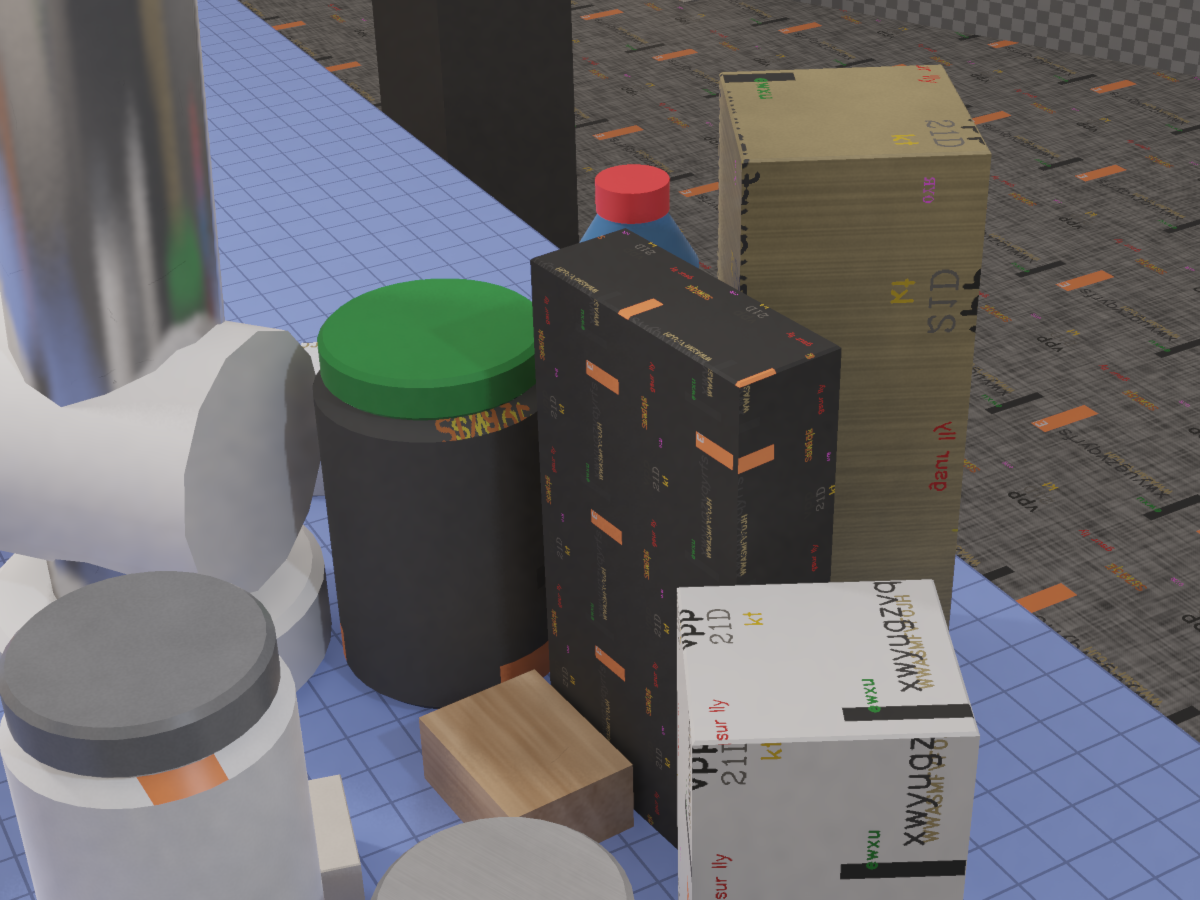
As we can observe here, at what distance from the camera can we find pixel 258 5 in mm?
3564

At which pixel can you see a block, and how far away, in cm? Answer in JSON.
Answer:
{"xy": [527, 760], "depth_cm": 59.7}

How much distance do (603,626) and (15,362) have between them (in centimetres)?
21.2

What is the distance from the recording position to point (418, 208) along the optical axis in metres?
1.04

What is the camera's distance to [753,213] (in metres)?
0.54

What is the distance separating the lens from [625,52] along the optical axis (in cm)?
328.6

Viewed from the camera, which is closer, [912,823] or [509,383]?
[912,823]

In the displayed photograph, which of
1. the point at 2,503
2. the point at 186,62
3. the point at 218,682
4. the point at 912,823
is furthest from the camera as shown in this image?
the point at 2,503

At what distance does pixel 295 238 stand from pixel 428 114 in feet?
4.39

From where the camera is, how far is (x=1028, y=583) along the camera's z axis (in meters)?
1.89

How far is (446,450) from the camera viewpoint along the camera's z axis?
600 millimetres

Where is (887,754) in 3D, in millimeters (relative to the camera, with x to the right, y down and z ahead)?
(70, 74, 454)

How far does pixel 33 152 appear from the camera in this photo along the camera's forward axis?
0.57 metres

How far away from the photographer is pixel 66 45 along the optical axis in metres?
0.55

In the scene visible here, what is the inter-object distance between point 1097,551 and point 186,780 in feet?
5.33

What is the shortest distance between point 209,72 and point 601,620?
0.76 metres

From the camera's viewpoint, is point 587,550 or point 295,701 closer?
point 295,701

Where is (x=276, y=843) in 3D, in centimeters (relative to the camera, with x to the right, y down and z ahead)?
(-7.9, 9.6, 45.9)
